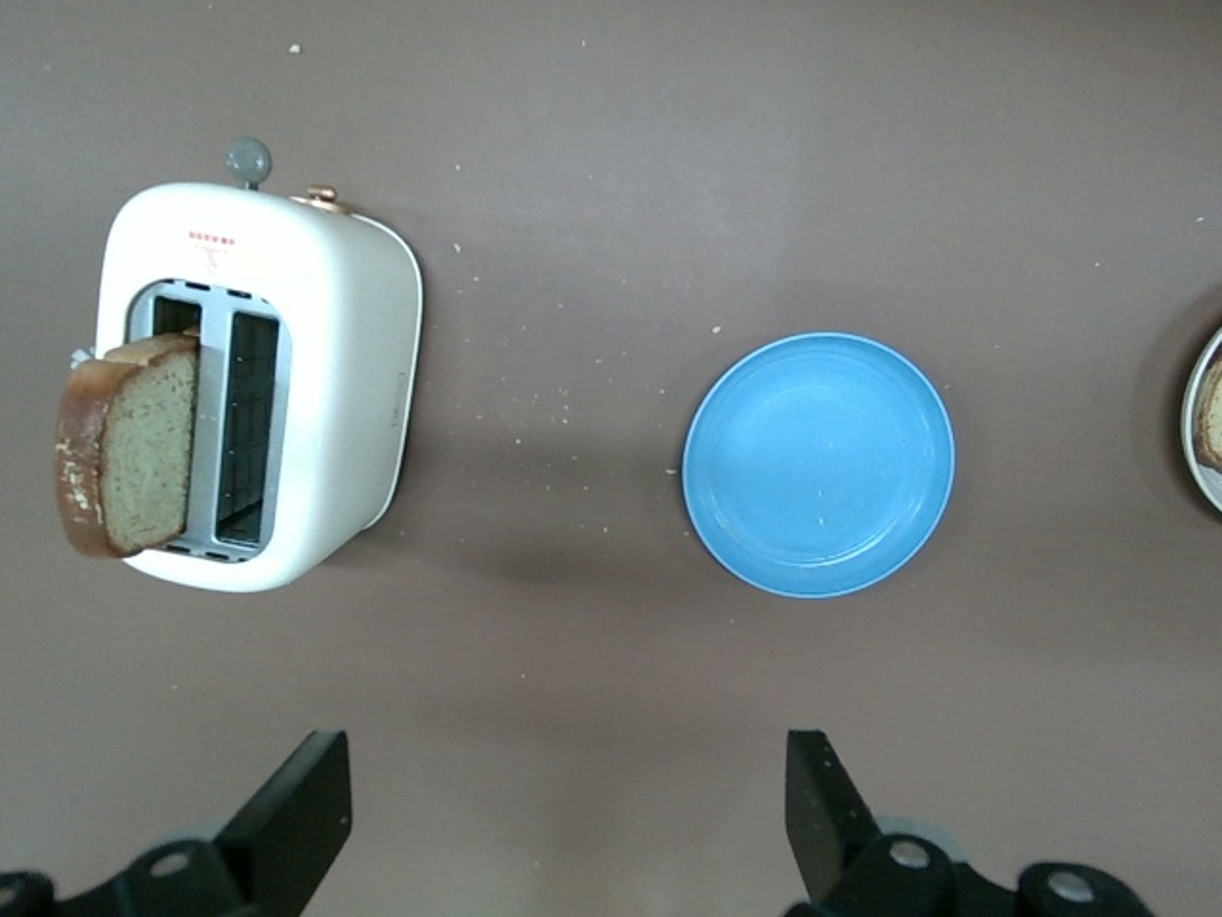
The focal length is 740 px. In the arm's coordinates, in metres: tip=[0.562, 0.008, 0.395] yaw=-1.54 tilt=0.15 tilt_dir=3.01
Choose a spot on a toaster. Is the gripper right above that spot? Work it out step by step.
Toaster: at (316, 383)
Where the gripper would land: (616, 421)
Error right in the image ≈ -0.154 m
Error up in the image ≈ 0.053 m
Image right, in the arm's axes = (cos(yaw), sin(yaw)) = (cos(-1.54), sin(-1.54)) = (0.031, -1.000)
Image up, in the arm's axes = (-sin(yaw), cos(yaw)) = (1.000, 0.031)
Move = error right × image right + error up × image up = -0.154 × (0.031, -1.000) + 0.053 × (1.000, 0.031) = (0.048, 0.156) m
Target = tip + move = (0.562, 0.008) + (0.048, 0.156) = (0.610, 0.164) m
Length of the move = √(0.048² + 0.156²) = 0.163 m
Lined up (within 0.02 m)? 0.163 ≥ 0.02, so no
